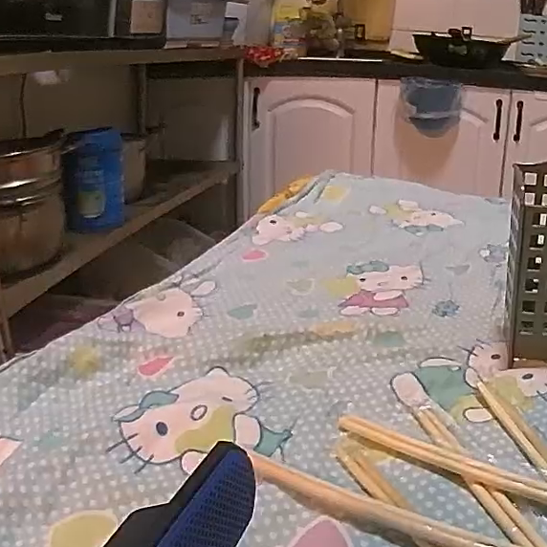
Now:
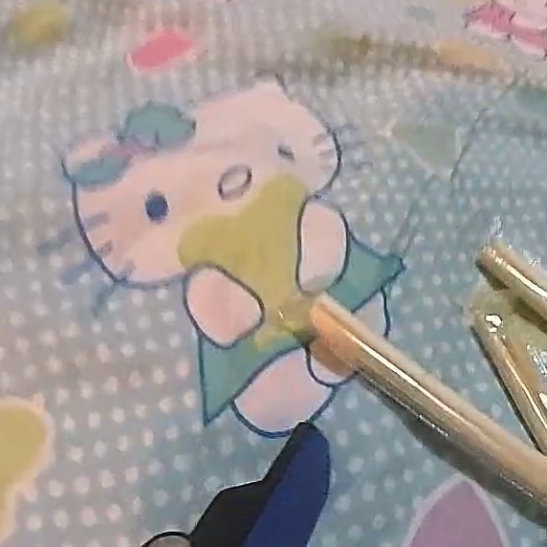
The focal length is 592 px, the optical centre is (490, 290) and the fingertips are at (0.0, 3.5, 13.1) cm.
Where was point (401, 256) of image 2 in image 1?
[289, 430]
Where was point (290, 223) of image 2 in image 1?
[228, 425]
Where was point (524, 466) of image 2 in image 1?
[356, 503]
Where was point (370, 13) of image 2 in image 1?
[275, 322]
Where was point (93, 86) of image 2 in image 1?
[121, 387]
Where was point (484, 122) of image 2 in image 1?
[346, 361]
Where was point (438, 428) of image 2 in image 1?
[311, 496]
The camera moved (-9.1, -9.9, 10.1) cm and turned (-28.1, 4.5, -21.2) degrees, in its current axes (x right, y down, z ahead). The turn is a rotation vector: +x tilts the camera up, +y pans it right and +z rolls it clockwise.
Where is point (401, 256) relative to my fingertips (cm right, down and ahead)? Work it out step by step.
Same point in image 1: (289, 430)
Lens distortion: noticeable, but triangulation still works here
Corrected for the turn = (289, 430) rotated by (28.1, -4.5, 21.2) degrees = (243, 41)
Disparity in y = 41 - 256 = -215 px
Pixels from centre = 41 - 290 = -249 px
Depth = (focal length * move down - pixels from centre * move ahead) / disparity = (592 * (-9.9) - (-249) * 10.1) / (-215) = (-5860.8 - (-2514.9)) / (-215) = -3345.9 / (-215) = 15.6 cm
Right of the camera = (x - centre x) * depth / focal length = (401 - 490) * 15.6 / 592 = -2.3 cm
Down from the camera = (y - centre y) * depth / focal length = (256 - 290) * 15.6 / 592 = -0.9 cm
From the fingertips = (right, down, depth) - fingertips = (-2.3, -0.9, 15.6) - (0.0, 3.5, 13.1) = (-2.3, -4.4, 2.5) cm
Between the fingers? no
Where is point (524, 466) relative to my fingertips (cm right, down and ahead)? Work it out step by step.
Same point in image 1: (356, 503)
Lens distortion: noticeable, but triangulation still works here
Corrected for the turn = (356, 503) rotated by (28.1, -4.5, 21.2) degrees = (297, 140)
Disparity in y = 140 - 466 = -326 px
Pixels from centre = 140 - 290 = -150 px
Depth = (focal length * move down - pixels from centre * move ahead) / disparity = (592 * (-9.9) - (-150) * 10.1) / (-326) = (-5860.8 - (-1515)) / (-326) = -4345.8 / (-326) = 13.3 cm
Right of the camera ≈ 0.8 cm
Down from the camera ≈ 4.1 cm
From the fingertips = (right, down, depth) - fingertips = (0.8, 4.1, 13.3) - (0.0, 3.5, 13.1) = (0.8, 0.6, 0.2) cm
Between the fingers? yes
